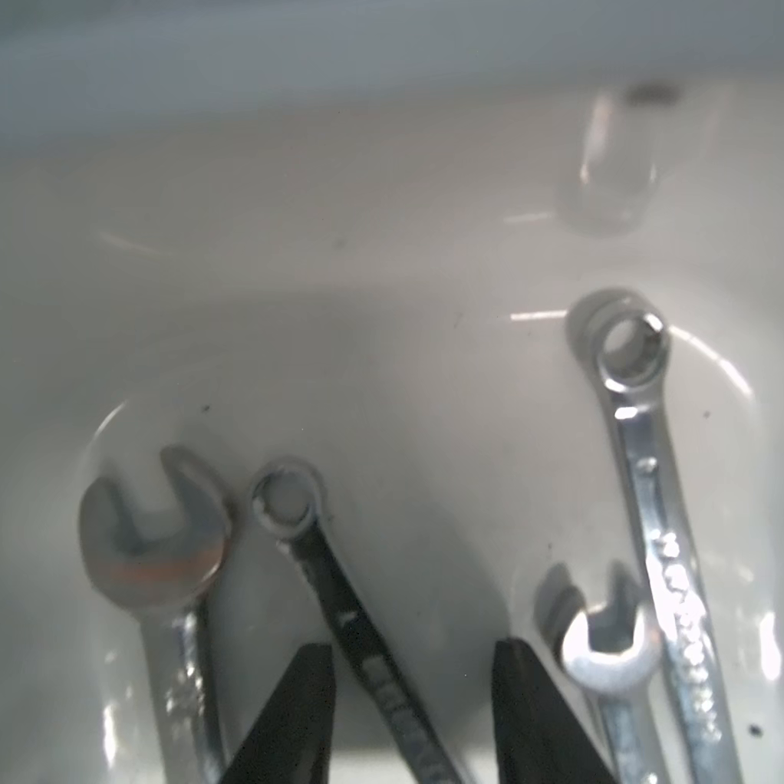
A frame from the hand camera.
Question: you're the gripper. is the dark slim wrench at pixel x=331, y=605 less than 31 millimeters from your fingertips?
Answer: yes

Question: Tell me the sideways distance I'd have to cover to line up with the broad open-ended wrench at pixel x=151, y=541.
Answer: Something like 4.6 centimeters to the left.

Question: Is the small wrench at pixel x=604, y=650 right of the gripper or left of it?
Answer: Going by the photo, right.

